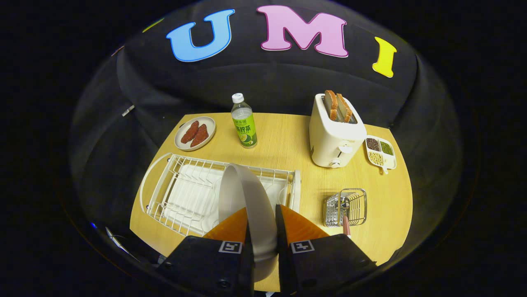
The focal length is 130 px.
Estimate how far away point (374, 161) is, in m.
0.375
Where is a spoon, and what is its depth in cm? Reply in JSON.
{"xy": [346, 225], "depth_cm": 18.7}
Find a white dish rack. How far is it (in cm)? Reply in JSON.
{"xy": [177, 194], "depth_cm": 35.4}
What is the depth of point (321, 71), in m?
0.419
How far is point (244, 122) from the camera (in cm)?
35.6
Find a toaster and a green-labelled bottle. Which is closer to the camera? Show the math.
Toaster: pixel (335, 137), depth ≈ 28.0 cm
Green-labelled bottle: pixel (243, 121), depth ≈ 35.5 cm
Depths: 28.0 < 35.5
Closer: toaster
